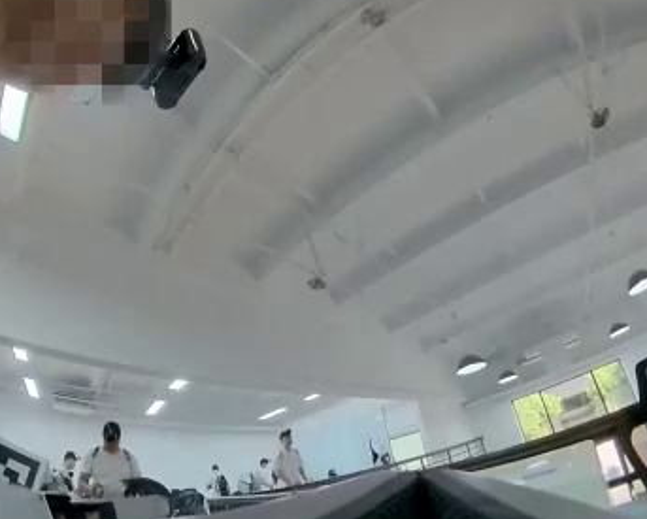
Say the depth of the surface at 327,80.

2.22 m.

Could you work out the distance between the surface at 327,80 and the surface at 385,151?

0.87 m.

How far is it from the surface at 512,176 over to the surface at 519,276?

1.94 m.

